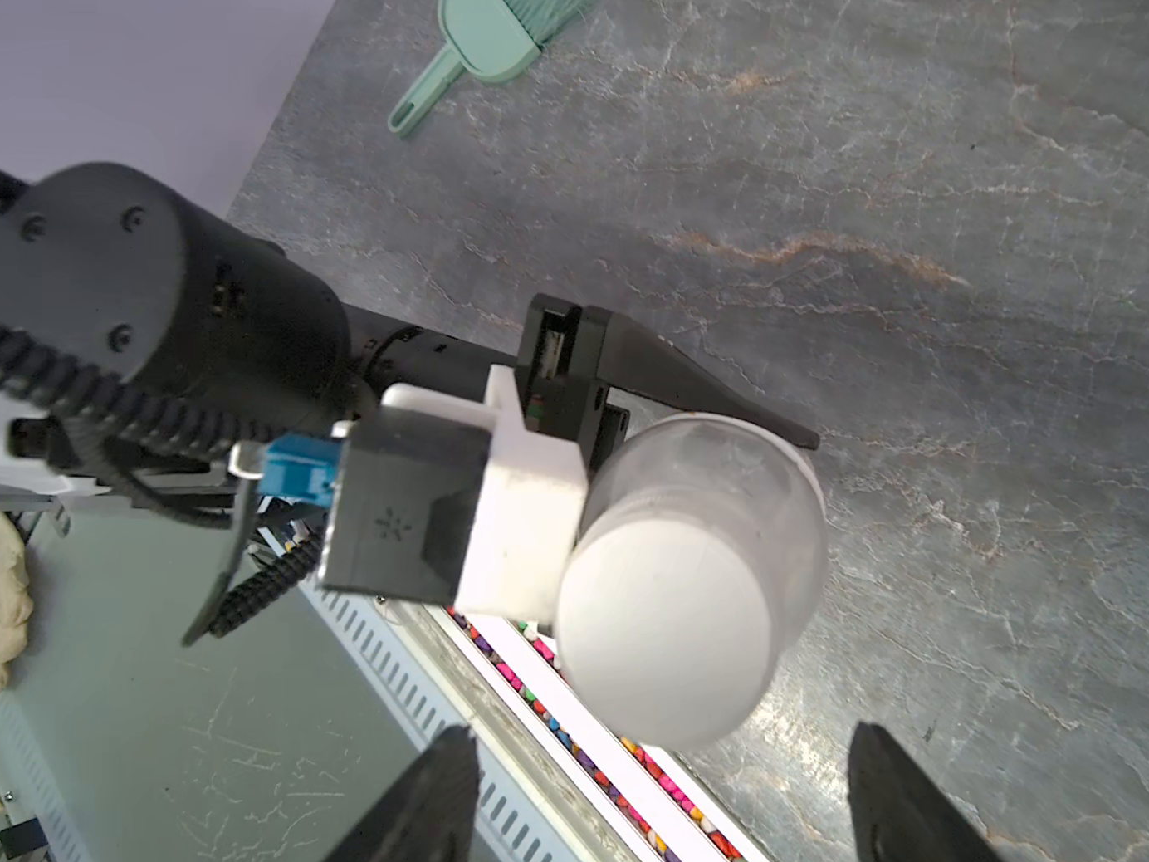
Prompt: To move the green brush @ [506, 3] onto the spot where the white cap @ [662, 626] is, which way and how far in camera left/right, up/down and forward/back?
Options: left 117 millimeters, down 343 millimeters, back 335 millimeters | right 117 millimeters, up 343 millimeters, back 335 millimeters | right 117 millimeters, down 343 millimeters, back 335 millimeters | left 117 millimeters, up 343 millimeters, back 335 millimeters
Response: right 117 millimeters, down 343 millimeters, back 335 millimeters

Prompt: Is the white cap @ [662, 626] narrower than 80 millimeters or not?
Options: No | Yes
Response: Yes

